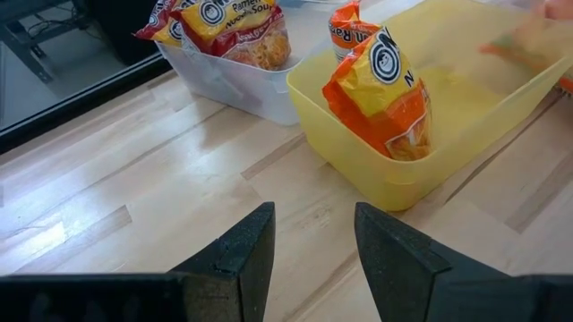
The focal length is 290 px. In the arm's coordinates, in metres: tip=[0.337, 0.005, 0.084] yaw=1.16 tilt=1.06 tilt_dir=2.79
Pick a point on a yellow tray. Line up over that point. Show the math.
Yellow tray: pixel (486, 94)
Going straight down, the gripper lands at: (321, 292)
Error right in the picture: about 0.165 m
Error up in the picture: about 0.168 m
Picture right, in the arm's axes = (cos(yaw), sin(yaw)) = (cos(1.16), sin(1.16)) = (0.399, 0.917)
Picture up, in the arm's axes = (-sin(yaw), cos(yaw)) = (-0.917, 0.399)
Move = error right * picture right + error up * picture up = 0.165 * (0.399, 0.917) + 0.168 * (-0.917, 0.399) = (-0.088, 0.218) m
Target = tip + move = (0.337, 0.005) + (-0.088, 0.218) = (0.249, 0.223) m
Length of the move = sqrt((-0.088)^2 + 0.218^2) = 0.235 m
Lined up before moving (within 0.02 m)? 0.235 >= 0.02, so no
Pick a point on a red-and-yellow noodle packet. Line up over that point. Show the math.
Red-and-yellow noodle packet: pixel (374, 93)
Going straight down, the gripper lands at: (321, 292)
Error right in the picture: about 0.038 m
Error up in the picture: about 0.083 m
Picture right, in the arm's axes = (cos(yaw), sin(yaw)) = (cos(1.16), sin(1.16)) = (0.399, 0.917)
Picture up, in the arm's axes = (-sin(yaw), cos(yaw)) = (-0.917, 0.399)
Move = error right * picture right + error up * picture up = 0.038 * (0.399, 0.917) + 0.083 * (-0.917, 0.399) = (-0.061, 0.068) m
Target = tip + move = (0.337, 0.005) + (-0.061, 0.068) = (0.276, 0.073) m
Length of the move = sqrt((-0.061)^2 + 0.068^2) = 0.091 m
Lined up before moving (within 0.02 m)? 0.091 >= 0.02, so no
